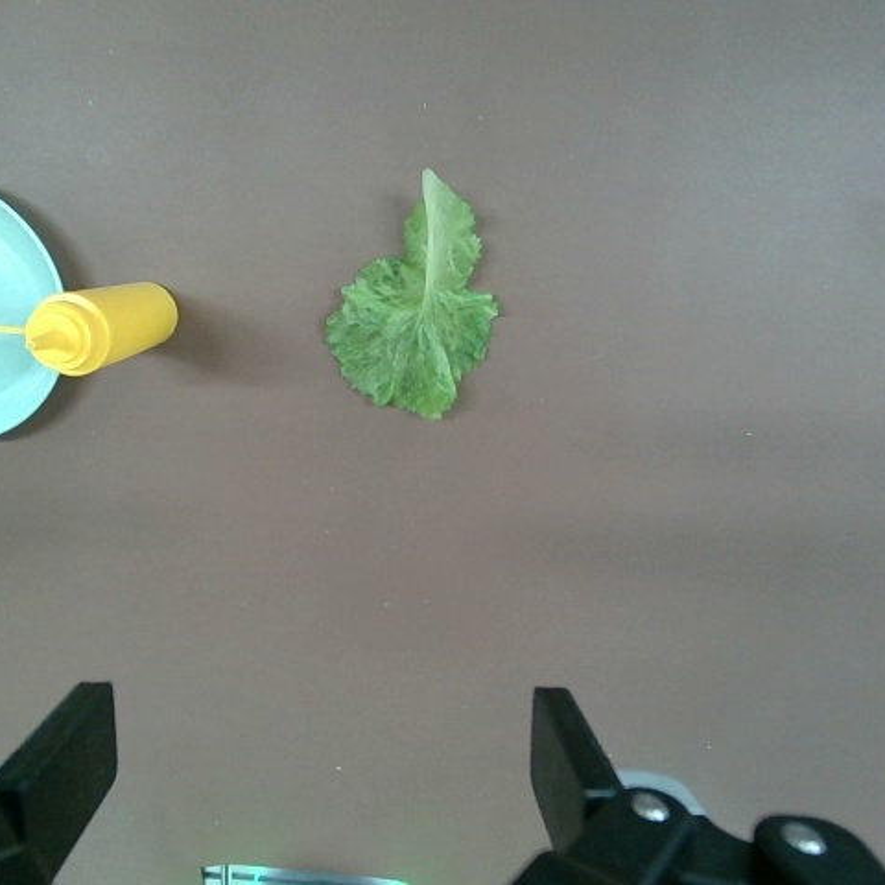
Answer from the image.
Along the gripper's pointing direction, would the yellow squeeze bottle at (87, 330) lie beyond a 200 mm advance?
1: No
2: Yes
2
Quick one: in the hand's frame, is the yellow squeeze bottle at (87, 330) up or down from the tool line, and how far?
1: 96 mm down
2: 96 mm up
2
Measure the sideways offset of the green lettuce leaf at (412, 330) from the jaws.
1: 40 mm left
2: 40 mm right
2
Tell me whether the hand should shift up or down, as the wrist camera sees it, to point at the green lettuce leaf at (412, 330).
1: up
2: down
1
